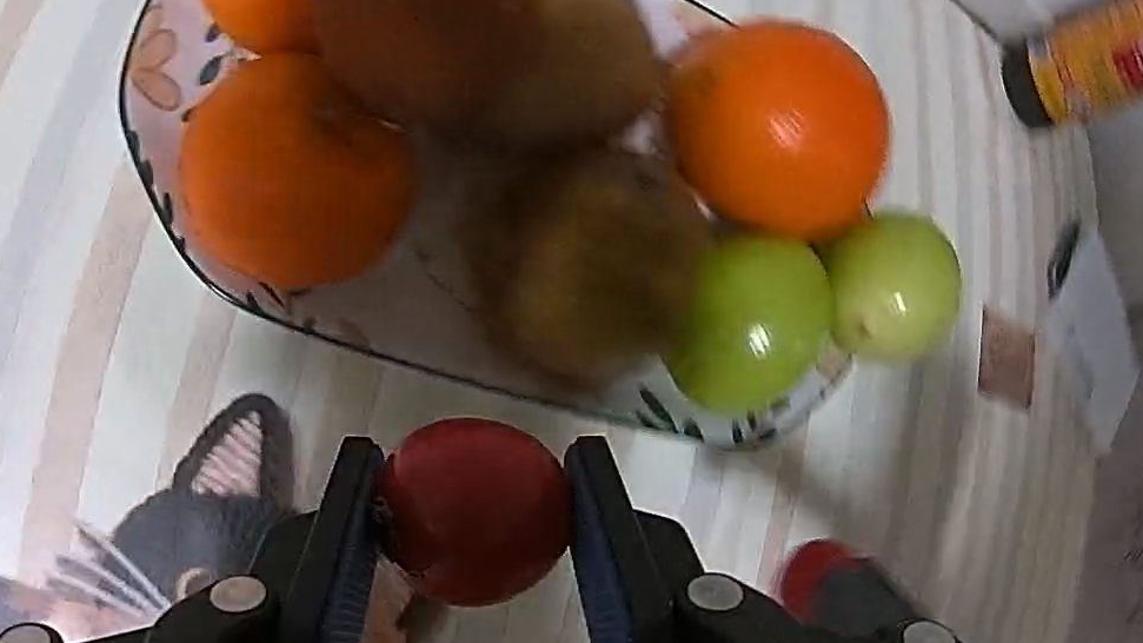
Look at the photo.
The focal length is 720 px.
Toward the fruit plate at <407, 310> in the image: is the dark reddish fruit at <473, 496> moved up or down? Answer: up
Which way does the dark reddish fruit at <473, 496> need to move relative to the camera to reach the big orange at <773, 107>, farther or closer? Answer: farther
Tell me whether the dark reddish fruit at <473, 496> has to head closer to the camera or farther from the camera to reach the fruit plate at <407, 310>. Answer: farther
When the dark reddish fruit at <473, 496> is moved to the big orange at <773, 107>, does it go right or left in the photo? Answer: right
